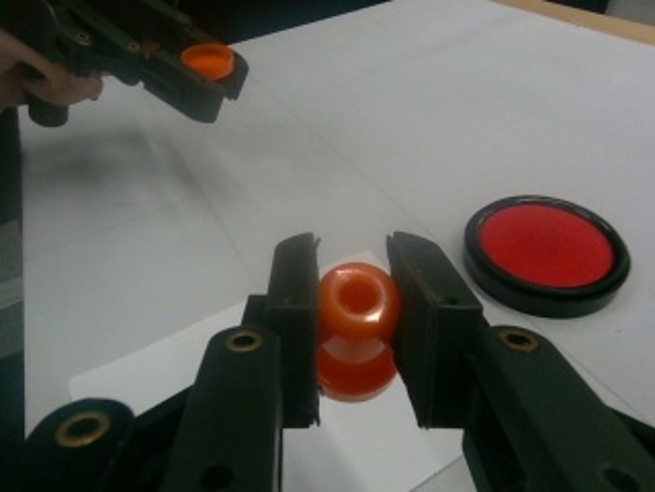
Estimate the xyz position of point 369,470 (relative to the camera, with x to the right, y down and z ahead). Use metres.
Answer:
(0.014, 0.075, 0.149)

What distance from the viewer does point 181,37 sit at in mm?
238

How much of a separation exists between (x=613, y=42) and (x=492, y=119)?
18.2 cm

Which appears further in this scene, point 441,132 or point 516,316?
point 441,132

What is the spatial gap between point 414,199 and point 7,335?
1179 mm

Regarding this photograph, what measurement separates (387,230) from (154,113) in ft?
0.772

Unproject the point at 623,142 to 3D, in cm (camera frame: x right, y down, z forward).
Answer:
(18.3, -6.4, 27.9)

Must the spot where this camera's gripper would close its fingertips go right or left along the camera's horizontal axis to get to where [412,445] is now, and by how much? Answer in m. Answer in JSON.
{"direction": "right", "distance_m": 0.024}

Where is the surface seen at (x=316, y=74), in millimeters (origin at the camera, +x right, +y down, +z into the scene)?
(-10, -150, 390)

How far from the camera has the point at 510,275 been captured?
189 millimetres

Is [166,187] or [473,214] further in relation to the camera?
[166,187]

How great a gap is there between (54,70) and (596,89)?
0.356m

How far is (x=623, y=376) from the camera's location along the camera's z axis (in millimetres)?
167

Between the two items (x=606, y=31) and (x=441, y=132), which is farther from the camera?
(x=606, y=31)

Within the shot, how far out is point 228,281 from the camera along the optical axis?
218 mm

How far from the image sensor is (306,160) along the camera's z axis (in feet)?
0.958

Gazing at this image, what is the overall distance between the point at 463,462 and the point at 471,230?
0.105 meters

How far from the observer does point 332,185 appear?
0.271m

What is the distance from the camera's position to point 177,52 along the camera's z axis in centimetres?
24.2

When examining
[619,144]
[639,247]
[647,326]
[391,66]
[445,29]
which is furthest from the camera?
[445,29]

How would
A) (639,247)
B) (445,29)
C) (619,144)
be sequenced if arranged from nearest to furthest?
1. (639,247)
2. (619,144)
3. (445,29)

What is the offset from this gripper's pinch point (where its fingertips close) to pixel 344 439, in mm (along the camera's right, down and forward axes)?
(1, 60, 45)

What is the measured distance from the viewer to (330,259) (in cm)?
22.4

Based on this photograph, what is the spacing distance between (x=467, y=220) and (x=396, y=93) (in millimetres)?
158

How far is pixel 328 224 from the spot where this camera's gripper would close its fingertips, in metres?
0.134

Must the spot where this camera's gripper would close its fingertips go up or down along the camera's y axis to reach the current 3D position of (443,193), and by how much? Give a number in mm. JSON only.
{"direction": "up", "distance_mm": 38}

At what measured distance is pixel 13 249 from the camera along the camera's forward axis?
1.259 meters
